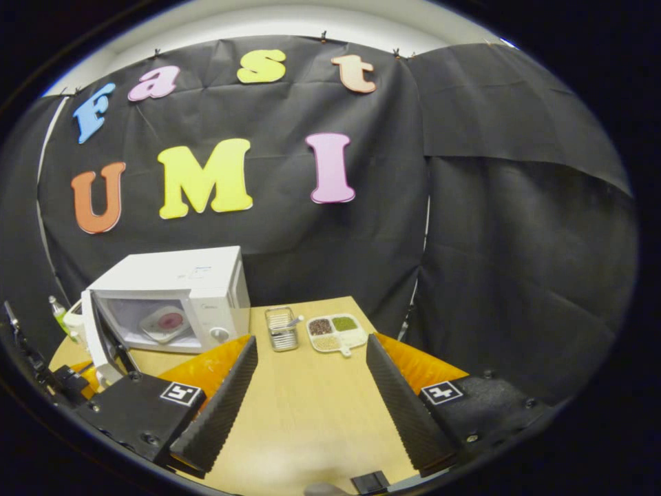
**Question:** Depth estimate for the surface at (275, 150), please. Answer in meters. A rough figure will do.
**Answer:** 0.72 meters

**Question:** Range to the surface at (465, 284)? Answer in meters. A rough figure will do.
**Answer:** 0.78 meters

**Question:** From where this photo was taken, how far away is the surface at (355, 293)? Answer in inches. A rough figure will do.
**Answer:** 39 inches

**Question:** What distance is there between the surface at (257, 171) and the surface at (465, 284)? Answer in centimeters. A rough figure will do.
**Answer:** 96 centimeters

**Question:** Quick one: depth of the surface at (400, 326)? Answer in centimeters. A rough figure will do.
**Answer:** 117 centimeters

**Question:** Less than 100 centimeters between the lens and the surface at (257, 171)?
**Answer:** yep

